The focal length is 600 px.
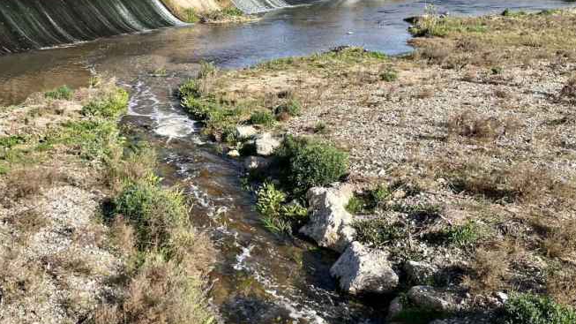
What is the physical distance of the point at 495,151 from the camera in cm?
1206

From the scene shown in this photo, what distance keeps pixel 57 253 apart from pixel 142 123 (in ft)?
21.1

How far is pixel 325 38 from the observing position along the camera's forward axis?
82.1 ft

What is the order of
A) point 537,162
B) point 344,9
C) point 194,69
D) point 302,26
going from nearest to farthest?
point 537,162 → point 194,69 → point 302,26 → point 344,9

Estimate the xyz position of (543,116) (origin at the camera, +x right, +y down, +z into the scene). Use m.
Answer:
(5.90, -1.06, 14.37)

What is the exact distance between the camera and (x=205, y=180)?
35.8ft

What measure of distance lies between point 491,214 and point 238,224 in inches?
155

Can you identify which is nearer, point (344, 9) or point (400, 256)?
point (400, 256)

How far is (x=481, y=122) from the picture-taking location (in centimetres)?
1302

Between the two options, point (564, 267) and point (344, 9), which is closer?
point (564, 267)

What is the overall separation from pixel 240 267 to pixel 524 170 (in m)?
5.48

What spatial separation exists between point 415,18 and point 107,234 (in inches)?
965

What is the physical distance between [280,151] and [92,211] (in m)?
4.02

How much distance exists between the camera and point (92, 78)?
54.5 ft

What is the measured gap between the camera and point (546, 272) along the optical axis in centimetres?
808

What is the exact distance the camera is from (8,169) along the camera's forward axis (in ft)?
32.0

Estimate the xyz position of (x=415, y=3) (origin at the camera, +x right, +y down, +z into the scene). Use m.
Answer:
(7.91, -9.97, 37.81)

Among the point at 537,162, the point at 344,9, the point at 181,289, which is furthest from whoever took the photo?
the point at 344,9

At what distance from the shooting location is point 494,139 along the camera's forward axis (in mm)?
12704

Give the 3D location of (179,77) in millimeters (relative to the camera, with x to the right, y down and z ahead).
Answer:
(-3271, -2550, 17667)

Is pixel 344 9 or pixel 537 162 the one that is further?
pixel 344 9

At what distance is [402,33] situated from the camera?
88.9 feet

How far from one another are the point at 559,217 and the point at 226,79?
34.1 ft
